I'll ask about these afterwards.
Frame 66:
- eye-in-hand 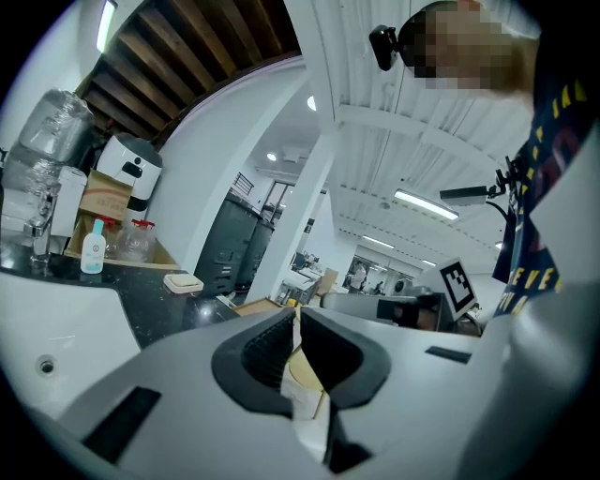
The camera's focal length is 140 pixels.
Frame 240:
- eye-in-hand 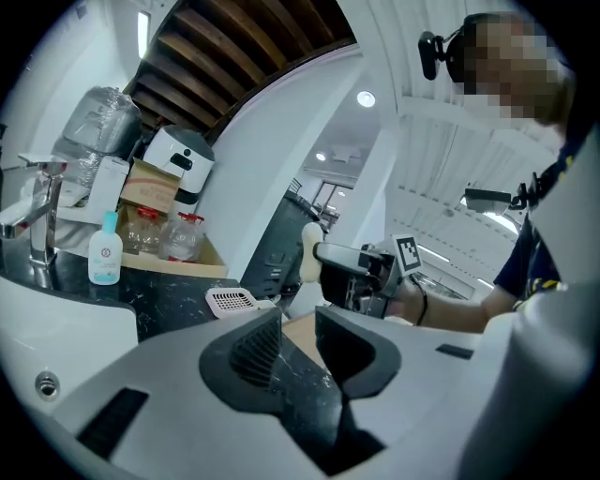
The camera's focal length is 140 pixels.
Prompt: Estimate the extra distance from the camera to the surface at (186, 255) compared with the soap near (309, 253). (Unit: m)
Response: 0.53 meters

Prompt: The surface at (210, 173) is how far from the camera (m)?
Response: 1.22 meters

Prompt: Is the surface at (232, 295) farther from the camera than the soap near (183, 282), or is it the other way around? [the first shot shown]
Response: The surface at (232, 295)

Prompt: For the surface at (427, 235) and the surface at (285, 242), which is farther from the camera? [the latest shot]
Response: The surface at (427, 235)

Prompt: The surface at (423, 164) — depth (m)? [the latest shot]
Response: 1.61 meters

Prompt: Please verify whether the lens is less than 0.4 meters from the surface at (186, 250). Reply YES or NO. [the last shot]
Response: NO

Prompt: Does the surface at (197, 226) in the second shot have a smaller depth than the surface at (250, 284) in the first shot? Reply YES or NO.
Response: YES

